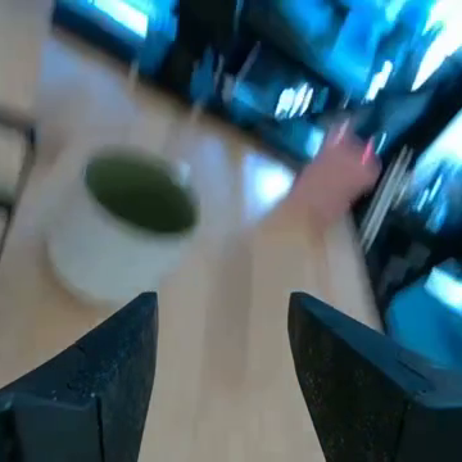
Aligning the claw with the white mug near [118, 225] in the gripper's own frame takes 54mm left and 33mm down.
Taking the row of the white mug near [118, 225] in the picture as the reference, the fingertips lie below it.
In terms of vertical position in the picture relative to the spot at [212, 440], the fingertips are further up.
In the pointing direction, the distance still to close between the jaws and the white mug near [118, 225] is 165mm.
